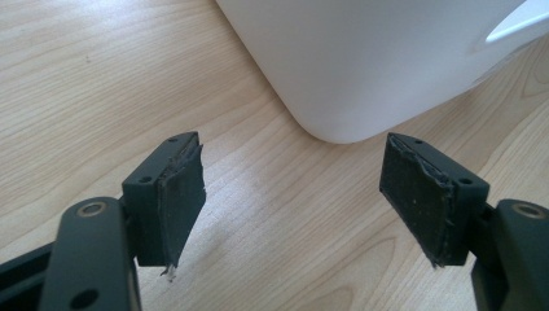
Can you tell how far the white bin located at [369, 58] is from the camera? [centimetres] No need to be exact. Answer in JSON. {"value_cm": 11}
What distance is there between the point at [174, 241] and the point at [449, 79]? [centimetres] No need to be exact. Answer in JSON. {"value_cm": 16}
which is deeper the point at [184, 97] or the point at [163, 12]
Answer in JSON. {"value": "point at [163, 12]"}
